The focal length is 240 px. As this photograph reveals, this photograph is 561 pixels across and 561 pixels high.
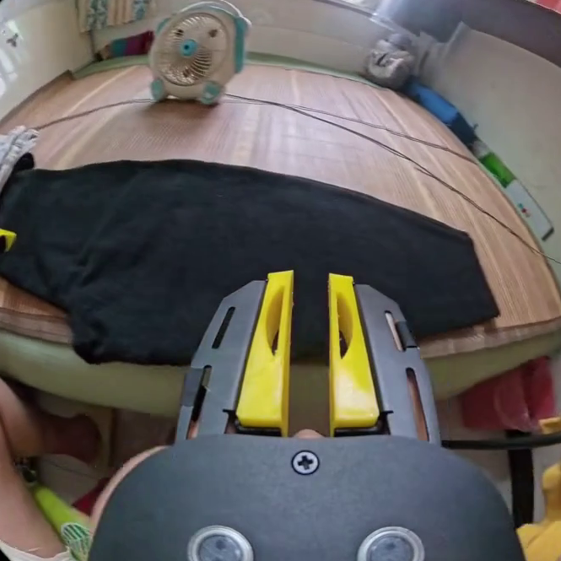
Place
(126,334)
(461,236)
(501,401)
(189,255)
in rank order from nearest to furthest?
(126,334) < (189,255) < (461,236) < (501,401)

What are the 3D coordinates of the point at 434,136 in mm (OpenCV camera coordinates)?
(594, -589, 715)

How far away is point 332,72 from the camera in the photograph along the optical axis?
1045 millimetres

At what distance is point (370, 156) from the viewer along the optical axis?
0.501m

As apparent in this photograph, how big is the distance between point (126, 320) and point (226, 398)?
257mm

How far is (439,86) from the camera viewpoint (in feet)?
3.290

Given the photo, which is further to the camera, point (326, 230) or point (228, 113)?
point (228, 113)

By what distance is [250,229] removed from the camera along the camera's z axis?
33.5 cm

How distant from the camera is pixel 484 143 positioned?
0.797 m

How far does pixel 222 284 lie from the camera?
0.950 ft

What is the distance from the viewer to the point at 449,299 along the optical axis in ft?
1.035

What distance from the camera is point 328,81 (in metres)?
0.891

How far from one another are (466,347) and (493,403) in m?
0.579

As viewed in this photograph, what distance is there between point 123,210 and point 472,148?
1.467m

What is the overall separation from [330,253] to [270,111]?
1.651 feet

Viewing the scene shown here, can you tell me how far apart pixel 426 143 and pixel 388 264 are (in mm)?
647

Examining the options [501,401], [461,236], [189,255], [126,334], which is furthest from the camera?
[501,401]

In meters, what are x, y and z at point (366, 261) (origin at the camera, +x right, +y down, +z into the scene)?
(0.124, -0.028, 0.328)

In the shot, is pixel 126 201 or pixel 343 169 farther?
pixel 343 169

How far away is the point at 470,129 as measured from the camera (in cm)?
79.7

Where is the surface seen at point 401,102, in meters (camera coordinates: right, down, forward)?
(0.594, -0.935, 0.917)

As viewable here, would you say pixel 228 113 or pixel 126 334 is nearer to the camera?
pixel 126 334

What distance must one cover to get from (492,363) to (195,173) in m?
0.653
